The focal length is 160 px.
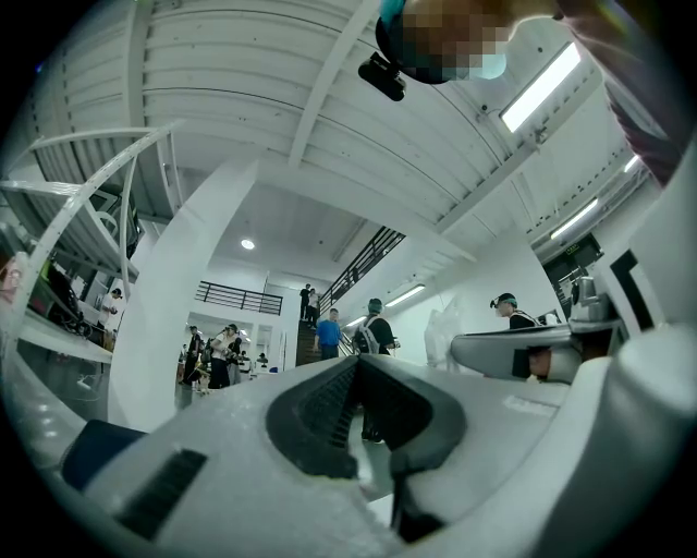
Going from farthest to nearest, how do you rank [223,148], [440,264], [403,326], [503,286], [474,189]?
1. [403,326]
2. [440,264]
3. [503,286]
4. [474,189]
5. [223,148]

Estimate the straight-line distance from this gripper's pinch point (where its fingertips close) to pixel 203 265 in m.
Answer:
1.06

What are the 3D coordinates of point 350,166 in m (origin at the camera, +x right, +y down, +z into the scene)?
(-0.024, -1.117, 1.489)

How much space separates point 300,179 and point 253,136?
0.67m

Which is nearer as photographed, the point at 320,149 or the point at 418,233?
the point at 320,149

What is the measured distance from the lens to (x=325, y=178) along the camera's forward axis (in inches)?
56.33

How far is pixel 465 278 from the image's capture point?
2822 millimetres

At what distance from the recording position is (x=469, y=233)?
222.1 centimetres

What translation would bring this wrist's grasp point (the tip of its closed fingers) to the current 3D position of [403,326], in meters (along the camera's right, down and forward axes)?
(1.239, 1.178, 3.721)

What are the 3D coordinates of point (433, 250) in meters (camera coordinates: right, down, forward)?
(1.194, -0.382, 2.252)

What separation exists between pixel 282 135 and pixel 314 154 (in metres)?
0.35

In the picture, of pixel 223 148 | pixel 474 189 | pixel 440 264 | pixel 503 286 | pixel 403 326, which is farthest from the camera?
pixel 403 326

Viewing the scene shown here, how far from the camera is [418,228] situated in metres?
1.92

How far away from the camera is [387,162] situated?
4.760 feet

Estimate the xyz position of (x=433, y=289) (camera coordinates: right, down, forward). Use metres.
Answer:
(1.794, 0.292, 3.400)

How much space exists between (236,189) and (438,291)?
3.67m

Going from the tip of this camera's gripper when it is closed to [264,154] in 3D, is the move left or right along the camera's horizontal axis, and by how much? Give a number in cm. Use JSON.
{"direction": "left", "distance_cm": 78.1}

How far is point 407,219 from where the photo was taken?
1824 mm

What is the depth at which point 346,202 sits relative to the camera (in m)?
1.61

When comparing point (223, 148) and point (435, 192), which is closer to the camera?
point (223, 148)

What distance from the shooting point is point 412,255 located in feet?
8.53

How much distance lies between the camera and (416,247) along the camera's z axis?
8.059 feet

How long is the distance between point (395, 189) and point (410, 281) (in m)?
2.24

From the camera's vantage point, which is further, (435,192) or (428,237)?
(428,237)

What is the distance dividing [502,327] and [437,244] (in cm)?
177.0

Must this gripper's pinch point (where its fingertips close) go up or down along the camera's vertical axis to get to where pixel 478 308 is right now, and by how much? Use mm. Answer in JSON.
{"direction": "down", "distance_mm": 532}

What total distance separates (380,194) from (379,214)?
9.55 inches
